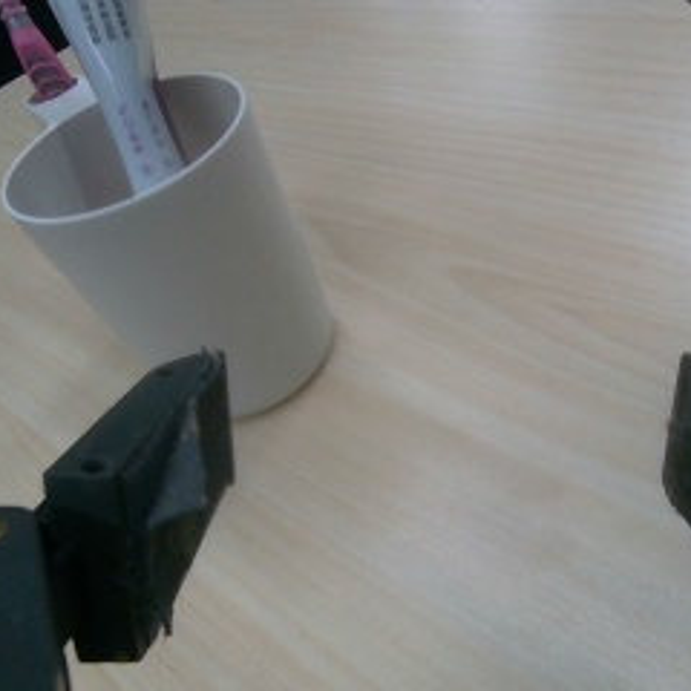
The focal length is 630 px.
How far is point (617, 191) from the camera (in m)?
0.26
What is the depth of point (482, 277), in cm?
24.7
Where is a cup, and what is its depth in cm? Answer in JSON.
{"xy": [179, 249], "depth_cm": 17.2}
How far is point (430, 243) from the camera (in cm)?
26.9
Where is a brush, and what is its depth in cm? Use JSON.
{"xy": [30, 35], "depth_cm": 21.6}
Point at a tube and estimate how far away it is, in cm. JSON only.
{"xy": [122, 84], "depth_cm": 17.3}
